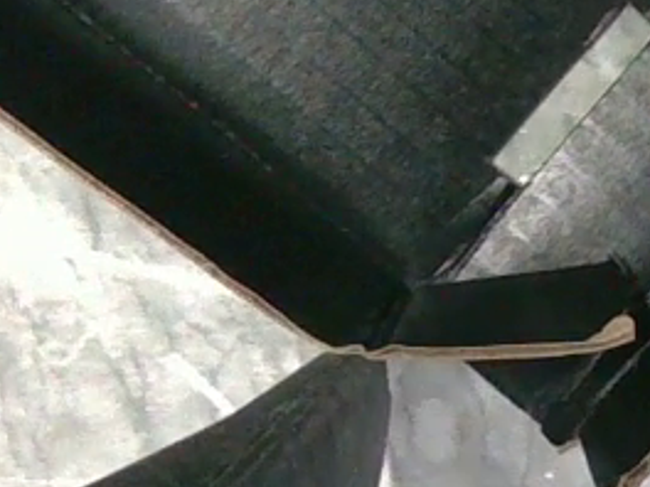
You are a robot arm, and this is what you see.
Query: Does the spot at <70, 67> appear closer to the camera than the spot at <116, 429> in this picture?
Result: Yes
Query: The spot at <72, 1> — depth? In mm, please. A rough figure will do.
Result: 149 millimeters
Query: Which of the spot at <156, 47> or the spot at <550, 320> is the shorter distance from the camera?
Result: The spot at <550, 320>
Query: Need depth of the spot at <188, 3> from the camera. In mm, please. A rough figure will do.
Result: 145 millimeters
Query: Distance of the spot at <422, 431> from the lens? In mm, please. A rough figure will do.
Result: 165 millimeters
